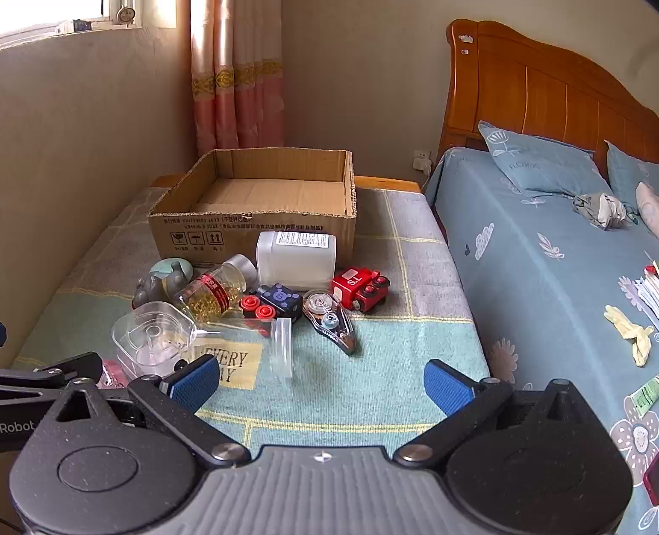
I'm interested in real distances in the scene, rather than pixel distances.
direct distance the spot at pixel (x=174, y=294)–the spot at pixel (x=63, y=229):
260 mm
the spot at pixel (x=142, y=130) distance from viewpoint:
556 mm
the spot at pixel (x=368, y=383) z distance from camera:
278 mm
